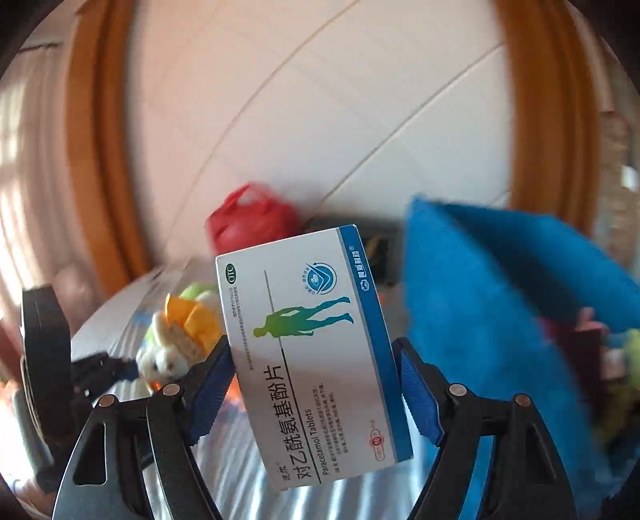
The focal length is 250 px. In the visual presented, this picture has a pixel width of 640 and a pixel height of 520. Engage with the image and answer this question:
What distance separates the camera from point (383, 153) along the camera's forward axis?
0.584 meters

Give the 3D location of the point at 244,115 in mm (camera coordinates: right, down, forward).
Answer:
(-205, -454, 585)

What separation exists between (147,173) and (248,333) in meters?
0.981

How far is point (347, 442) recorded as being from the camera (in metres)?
0.088

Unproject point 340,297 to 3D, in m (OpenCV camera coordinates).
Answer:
(0.011, 0.011, 0.108)

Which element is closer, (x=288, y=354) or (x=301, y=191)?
(x=288, y=354)

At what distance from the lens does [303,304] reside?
10.6 centimetres

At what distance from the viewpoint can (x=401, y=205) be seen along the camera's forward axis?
645 mm

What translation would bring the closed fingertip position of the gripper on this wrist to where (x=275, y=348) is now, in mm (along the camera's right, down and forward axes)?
(-18, -5, -29)

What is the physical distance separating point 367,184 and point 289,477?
2.208ft

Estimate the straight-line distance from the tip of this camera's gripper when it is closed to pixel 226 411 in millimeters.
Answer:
280

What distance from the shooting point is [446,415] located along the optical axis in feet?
0.198

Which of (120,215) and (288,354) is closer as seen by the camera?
(288,354)

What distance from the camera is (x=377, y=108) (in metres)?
0.522

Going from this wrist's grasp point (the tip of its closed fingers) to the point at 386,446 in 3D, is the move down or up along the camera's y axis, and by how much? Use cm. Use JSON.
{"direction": "down", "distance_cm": 4.1}

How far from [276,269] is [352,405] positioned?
0.227 ft

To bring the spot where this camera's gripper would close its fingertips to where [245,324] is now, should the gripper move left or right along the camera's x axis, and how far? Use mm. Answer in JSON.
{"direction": "left", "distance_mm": 32}

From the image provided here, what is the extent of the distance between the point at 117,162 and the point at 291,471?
1.060 metres

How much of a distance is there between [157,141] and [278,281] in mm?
919

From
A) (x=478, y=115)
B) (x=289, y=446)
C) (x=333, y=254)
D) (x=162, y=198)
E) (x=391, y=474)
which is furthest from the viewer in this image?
(x=162, y=198)

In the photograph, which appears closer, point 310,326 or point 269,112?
point 310,326

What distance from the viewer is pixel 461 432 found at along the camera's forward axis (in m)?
0.049

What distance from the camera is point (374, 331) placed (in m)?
0.104

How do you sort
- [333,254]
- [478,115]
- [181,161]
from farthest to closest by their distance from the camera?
1. [181,161]
2. [478,115]
3. [333,254]

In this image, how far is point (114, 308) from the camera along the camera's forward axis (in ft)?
1.735

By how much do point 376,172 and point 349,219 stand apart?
154 millimetres

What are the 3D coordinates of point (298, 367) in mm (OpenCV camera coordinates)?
(-7, 39, 98)
